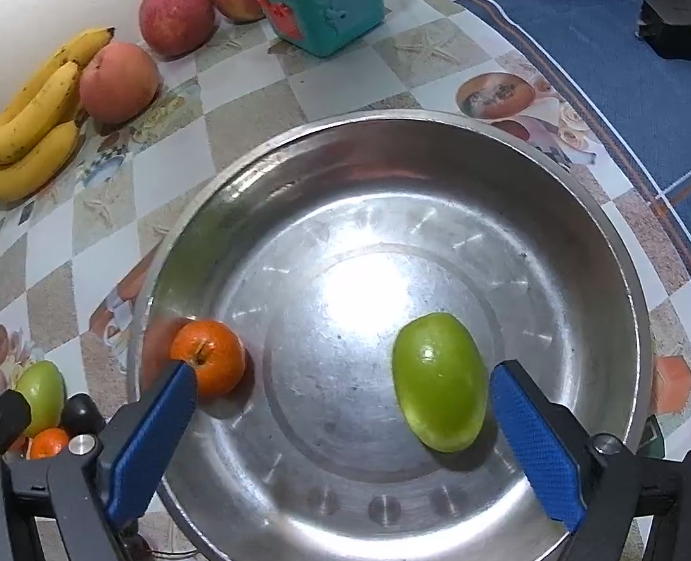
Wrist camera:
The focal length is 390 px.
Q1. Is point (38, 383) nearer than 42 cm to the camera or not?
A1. Yes.

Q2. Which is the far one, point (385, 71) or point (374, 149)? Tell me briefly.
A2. Point (385, 71) is the more distant one.

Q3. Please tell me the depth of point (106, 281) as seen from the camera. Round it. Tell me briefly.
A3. The depth is 23 cm.

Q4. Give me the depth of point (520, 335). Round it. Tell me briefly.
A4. I'd say 17 cm.

